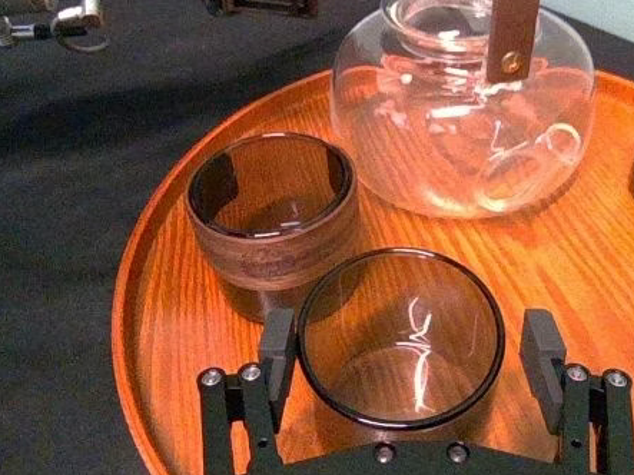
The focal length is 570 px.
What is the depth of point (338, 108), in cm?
29.4
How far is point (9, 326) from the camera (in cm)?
26.1
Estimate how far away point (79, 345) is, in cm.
25.1
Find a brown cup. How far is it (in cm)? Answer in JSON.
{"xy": [274, 199], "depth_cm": 28.5}
